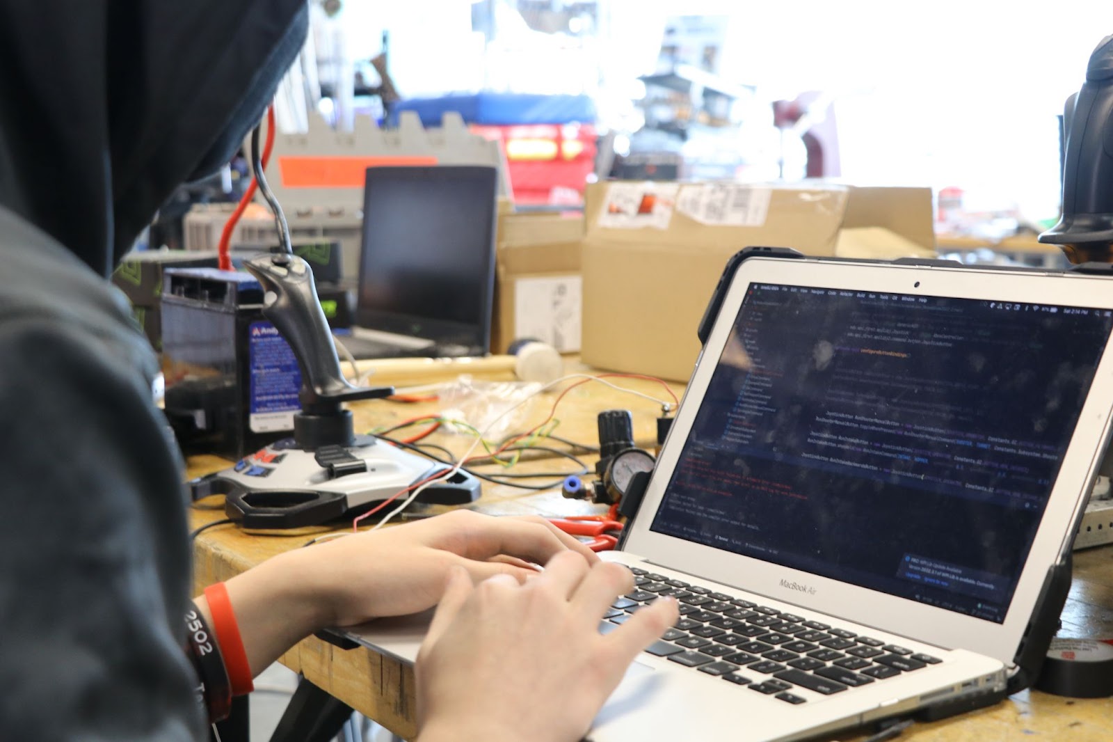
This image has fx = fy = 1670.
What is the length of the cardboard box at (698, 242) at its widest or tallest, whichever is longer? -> around 0.4 m
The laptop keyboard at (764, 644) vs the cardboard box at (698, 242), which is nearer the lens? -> the laptop keyboard
